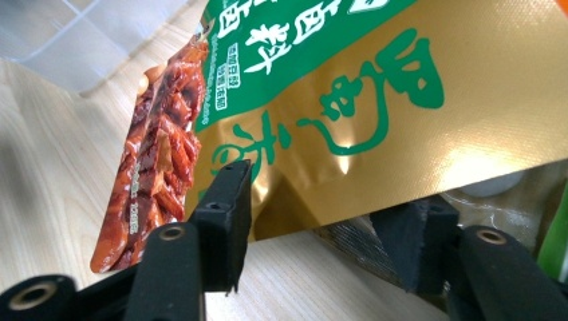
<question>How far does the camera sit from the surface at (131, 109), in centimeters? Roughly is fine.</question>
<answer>23 centimeters</answer>
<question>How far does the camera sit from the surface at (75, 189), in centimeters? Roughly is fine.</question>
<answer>21 centimeters</answer>
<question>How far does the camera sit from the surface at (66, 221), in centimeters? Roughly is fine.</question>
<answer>20 centimeters</answer>
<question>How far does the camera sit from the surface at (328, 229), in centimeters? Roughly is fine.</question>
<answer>13 centimeters</answer>
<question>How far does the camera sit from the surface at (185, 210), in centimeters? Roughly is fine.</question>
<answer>13 centimeters</answer>
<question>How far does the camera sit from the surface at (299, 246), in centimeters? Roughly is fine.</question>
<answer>14 centimeters</answer>
